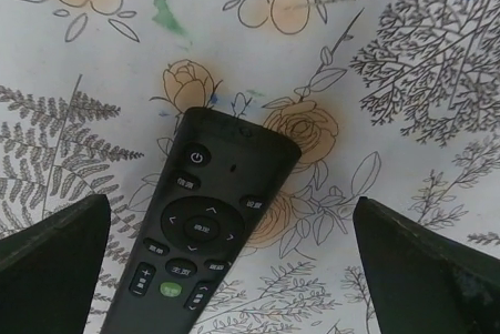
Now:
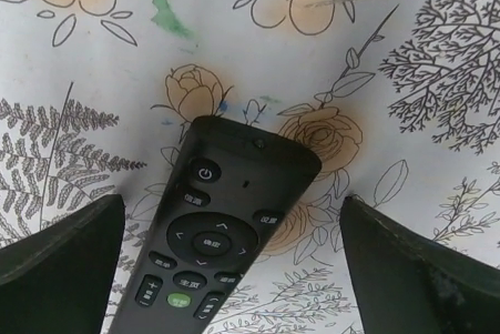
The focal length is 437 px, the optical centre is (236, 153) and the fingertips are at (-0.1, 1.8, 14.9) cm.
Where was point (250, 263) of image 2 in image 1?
[237, 251]
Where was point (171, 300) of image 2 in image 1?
[163, 289]
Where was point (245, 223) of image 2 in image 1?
[232, 208]
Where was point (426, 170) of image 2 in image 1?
[397, 162]
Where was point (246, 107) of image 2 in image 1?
[234, 99]
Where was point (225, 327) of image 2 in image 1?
[215, 326]
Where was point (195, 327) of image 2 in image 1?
[186, 320]
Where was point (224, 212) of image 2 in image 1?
[213, 196]
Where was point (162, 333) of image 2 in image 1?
[154, 326]
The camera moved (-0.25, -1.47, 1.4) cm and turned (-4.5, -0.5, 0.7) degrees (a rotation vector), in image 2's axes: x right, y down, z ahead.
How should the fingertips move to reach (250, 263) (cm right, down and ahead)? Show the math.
Same point in image 1: (237, 251)
Lens distortion: small
With the camera's turn undone = (237, 251) rotated by (4.5, 0.5, -0.7) degrees = (242, 215)
Shift in y = 215 - 263 = -48 px
Pixels from centre = 215 - 153 = 62 px
Depth = (focal length · move down - pixels from centre · move ahead) / shift = (437 · (-1.47) - 62 · 1.4) / (-48) = (-642.39 - 86.8) / (-48) = -729.19 / (-48) = 15.2 cm
Right of the camera = (x - centre x) · depth / focal length = (250 - 236) · 15.2 / 437 = 0.5 cm
Down from the camera = (y - centre y) · depth / focal length = (263 - 153) · 15.2 / 437 = 3.8 cm
Offset = (right, down, depth) - fingertips = (0.5, 3.8, 15.2) - (-0.1, 1.8, 14.9) = (0.6, 2.0, 0.3) cm
Is that point where the fingertips would close? maybe
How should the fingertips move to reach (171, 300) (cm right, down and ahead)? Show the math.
Same point in image 1: (163, 289)
Lens distortion: small
With the camera's turn undone = (163, 289) rotated by (4.5, 0.5, -0.7) degrees = (170, 253)
Shift in y = 253 - 300 = -47 px
Pixels from centre = 253 - 153 = 100 px
Depth = (focal length · move down - pixels from centre · move ahead) / shift = (437 · (-1.47) - 100 · 1.4) / (-47) = (-642.39 - 140) / (-47) = -782.39 / (-47) = 16.6 cm
Right of the camera = (x - centre x) · depth / focal length = (171 - 236) · 16.6 / 437 = -2.5 cm
Down from the camera = (y - centre y) · depth / focal length = (300 - 153) · 16.6 / 437 = 5.6 cm
Offset = (right, down, depth) - fingertips = (-2.5, 5.6, 16.6) - (-0.1, 1.8, 14.9) = (-2.4, 3.8, 1.7) cm
Is that point where the fingertips would close? no
